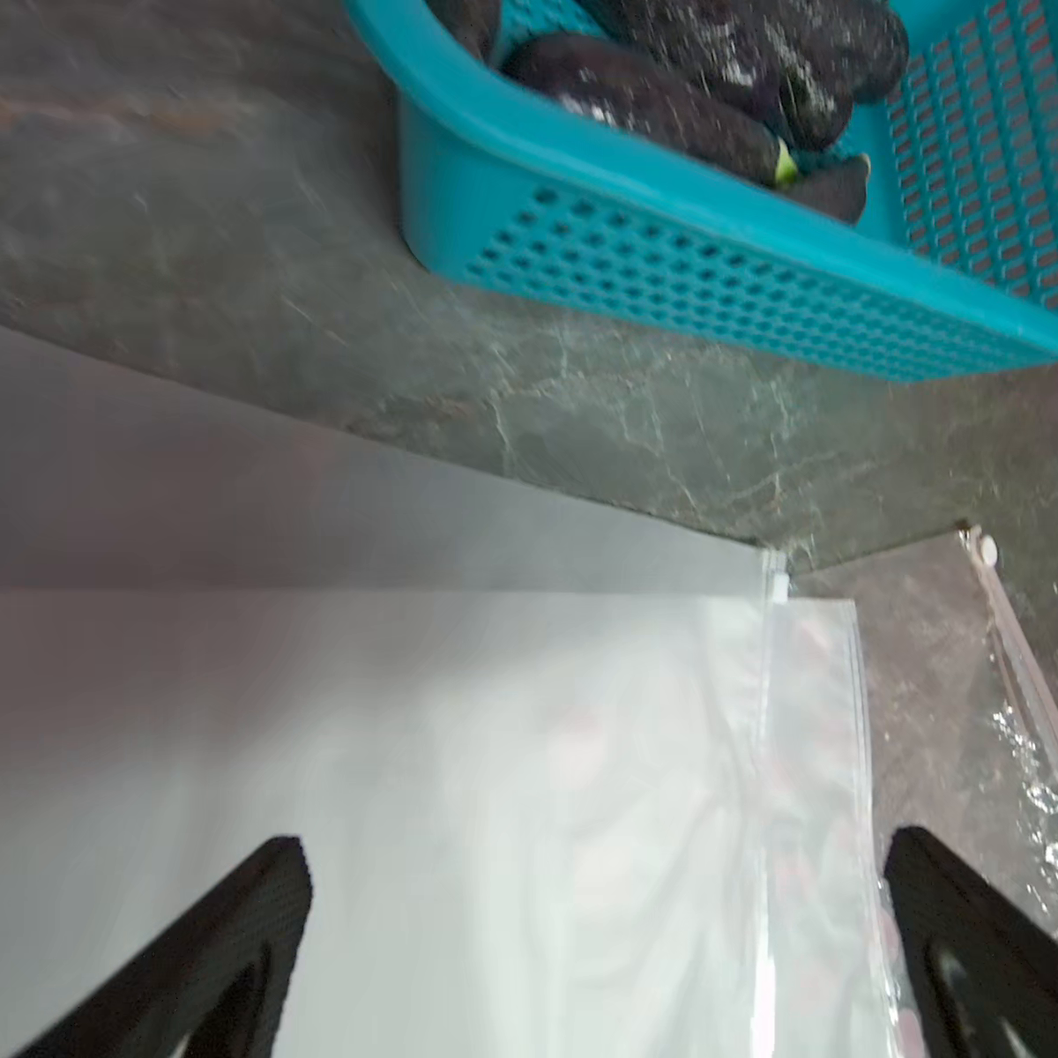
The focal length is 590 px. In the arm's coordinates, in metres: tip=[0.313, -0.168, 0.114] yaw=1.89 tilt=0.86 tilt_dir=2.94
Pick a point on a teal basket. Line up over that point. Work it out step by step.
Teal basket: at (864, 284)
Going straight down, the gripper lands at: (431, 781)
Error right in the picture ~ 0.082 m
Error up in the picture ~ 0.124 m
Picture right, in the arm's axes = (cos(yaw), sin(yaw)) = (cos(1.89), sin(1.89)) = (-0.314, 0.949)
Picture up, in the arm's axes = (-sin(yaw), cos(yaw)) = (-0.949, -0.314)
Move = error right * picture right + error up * picture up = 0.082 * (-0.314, 0.949) + 0.124 * (-0.949, -0.314) = (-0.143, 0.039) m
Goal = tip + move = (0.313, -0.168) + (-0.143, 0.039) = (0.170, -0.129) m
Distance to move = sqrt((-0.143)**2 + 0.039**2) = 0.148 m
Already lined up (within 0.02 m)? 0.148 >= 0.02, so no
